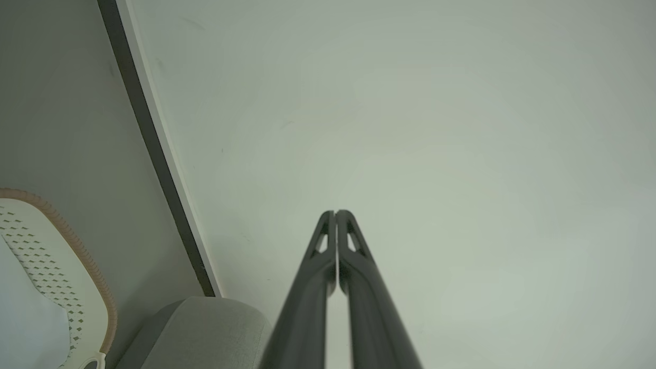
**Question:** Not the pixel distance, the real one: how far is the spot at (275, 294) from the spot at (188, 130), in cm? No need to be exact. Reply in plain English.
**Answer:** From the spot at (275, 294) to the spot at (188, 130) it is 62 centimetres.

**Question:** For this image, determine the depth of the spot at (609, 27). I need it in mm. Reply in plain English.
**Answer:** The spot at (609, 27) has a depth from the camera of 502 millimetres.

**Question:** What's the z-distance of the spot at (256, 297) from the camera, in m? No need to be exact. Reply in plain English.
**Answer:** From the lens, the spot at (256, 297) is about 0.94 metres away.

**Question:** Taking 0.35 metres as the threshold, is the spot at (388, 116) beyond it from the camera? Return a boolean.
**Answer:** True

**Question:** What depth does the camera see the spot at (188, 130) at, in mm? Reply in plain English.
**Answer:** The spot at (188, 130) has a depth from the camera of 651 millimetres.

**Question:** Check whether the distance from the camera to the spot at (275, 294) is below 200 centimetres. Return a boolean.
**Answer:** True

